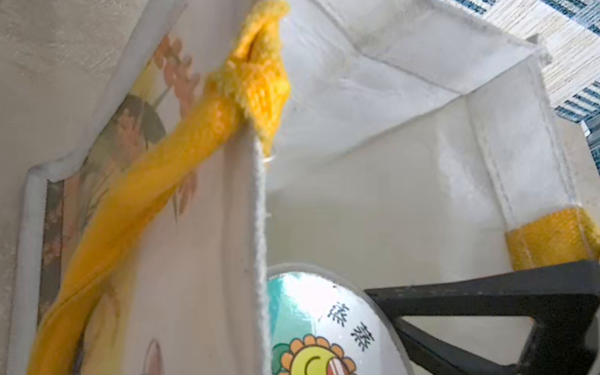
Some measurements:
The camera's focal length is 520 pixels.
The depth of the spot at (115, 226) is 14.0 centimeters.
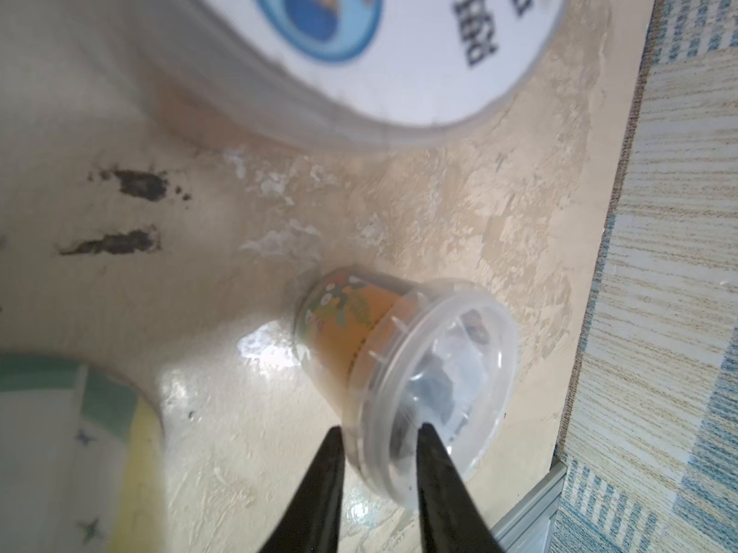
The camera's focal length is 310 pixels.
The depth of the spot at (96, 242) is 9.4 centimeters.
